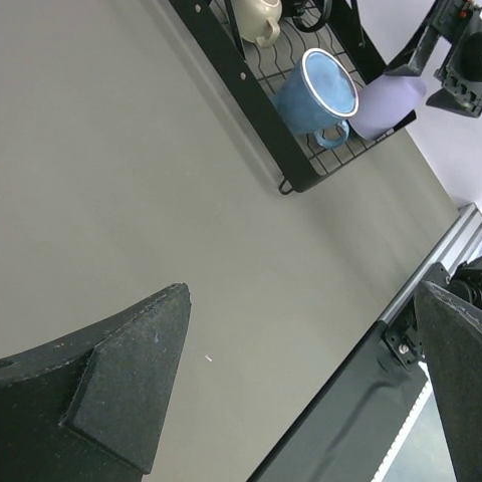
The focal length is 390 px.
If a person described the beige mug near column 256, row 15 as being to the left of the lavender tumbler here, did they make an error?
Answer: no
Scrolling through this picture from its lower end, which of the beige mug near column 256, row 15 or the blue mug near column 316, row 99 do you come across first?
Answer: the blue mug
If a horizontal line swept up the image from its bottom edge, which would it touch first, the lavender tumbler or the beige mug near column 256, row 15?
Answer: the lavender tumbler
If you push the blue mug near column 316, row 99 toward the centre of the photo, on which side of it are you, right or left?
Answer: right
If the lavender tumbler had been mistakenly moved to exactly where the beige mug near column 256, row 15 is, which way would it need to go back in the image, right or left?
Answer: right
